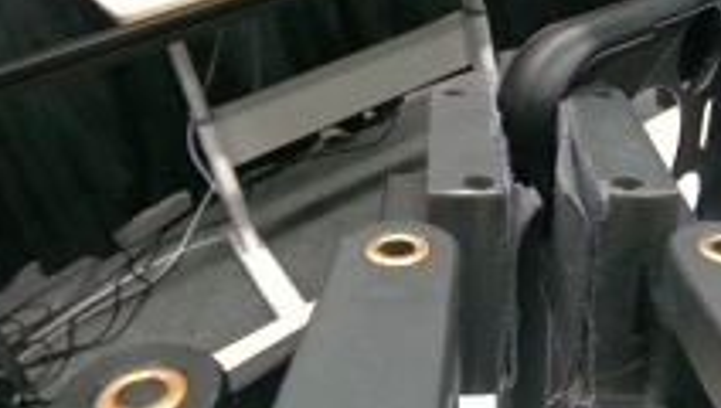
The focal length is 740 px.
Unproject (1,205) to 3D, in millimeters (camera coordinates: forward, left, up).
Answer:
(2034, 899, -1)

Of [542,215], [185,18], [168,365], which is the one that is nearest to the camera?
[168,365]

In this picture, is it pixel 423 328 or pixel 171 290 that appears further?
pixel 171 290

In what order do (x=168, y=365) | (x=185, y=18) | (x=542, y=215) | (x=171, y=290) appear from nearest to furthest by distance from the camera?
(x=168, y=365)
(x=542, y=215)
(x=185, y=18)
(x=171, y=290)

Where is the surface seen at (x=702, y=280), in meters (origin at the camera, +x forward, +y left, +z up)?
(0.070, -0.034, -0.008)

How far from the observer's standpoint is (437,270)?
0.246ft

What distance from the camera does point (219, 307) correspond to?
1784 mm

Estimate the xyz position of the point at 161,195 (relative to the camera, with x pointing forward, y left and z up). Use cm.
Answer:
(223.1, 55.9, 2.7)

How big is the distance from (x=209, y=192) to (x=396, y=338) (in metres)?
2.095

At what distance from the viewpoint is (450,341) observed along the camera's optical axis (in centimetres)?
6.6

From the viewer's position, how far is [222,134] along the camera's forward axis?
1.828 m

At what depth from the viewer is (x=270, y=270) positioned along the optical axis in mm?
1808

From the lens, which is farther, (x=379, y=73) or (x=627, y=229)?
(x=379, y=73)

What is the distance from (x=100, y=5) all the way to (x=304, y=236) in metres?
0.828

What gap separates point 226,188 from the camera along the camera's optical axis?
1.802 m

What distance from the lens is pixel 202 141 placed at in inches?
69.00

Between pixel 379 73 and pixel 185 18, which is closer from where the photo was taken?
pixel 185 18

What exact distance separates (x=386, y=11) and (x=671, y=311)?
223.9 cm

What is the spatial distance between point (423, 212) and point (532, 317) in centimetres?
3.5

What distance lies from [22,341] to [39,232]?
0.317 metres

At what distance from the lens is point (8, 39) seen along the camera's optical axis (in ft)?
6.202

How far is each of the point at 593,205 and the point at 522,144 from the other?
0.98 inches

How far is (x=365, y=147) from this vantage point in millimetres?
2299
